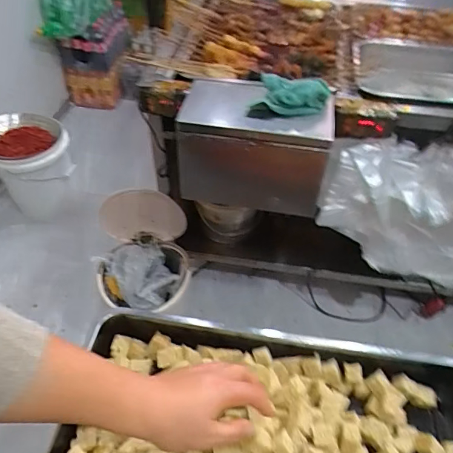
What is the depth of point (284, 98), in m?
0.81
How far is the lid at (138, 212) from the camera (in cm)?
115.3
